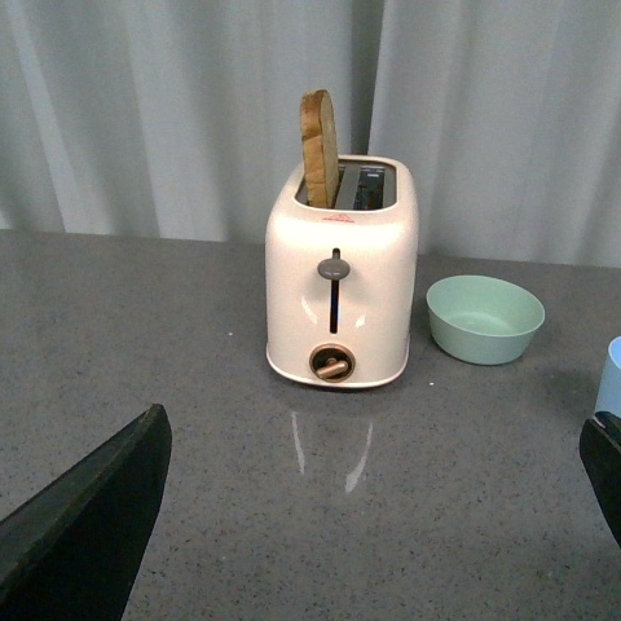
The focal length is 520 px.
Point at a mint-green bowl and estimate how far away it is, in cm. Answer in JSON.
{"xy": [485, 320], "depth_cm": 58.4}
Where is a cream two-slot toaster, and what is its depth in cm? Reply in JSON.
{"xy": [342, 261], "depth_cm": 38.7}
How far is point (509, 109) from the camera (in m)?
0.623
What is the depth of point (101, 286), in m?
0.648
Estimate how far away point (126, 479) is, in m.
0.082
